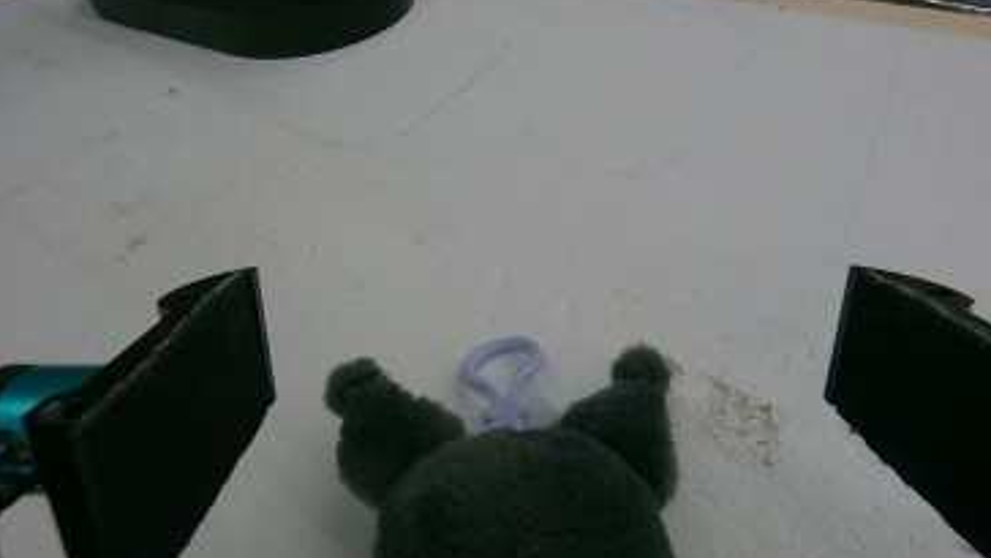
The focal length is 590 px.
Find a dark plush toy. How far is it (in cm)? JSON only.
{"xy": [521, 510], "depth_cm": 11.5}
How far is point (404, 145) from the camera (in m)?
0.297
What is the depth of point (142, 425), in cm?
6.1
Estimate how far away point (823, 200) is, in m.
0.242
